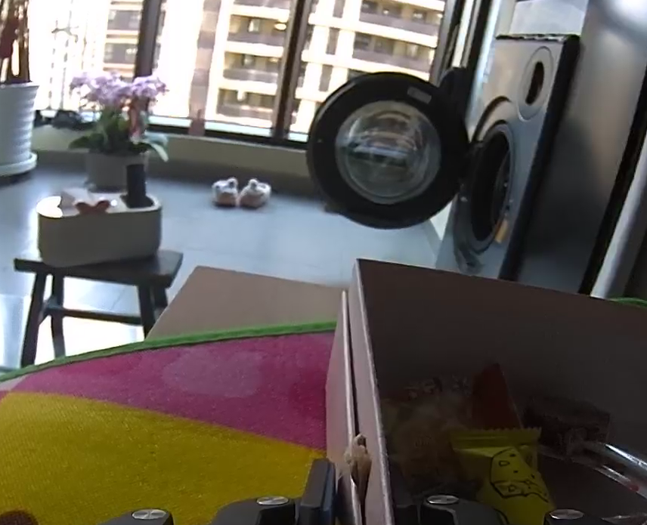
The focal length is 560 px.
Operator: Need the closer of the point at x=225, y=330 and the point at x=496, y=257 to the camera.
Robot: point at x=225, y=330
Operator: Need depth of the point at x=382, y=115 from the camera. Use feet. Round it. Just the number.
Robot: 6
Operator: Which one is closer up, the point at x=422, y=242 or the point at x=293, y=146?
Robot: point at x=422, y=242
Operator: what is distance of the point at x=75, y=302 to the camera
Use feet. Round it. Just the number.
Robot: 4
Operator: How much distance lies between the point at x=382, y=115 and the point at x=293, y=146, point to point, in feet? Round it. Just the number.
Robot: 3
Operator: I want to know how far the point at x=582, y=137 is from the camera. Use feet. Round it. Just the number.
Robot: 3
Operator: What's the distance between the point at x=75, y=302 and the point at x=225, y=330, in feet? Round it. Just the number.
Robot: 3
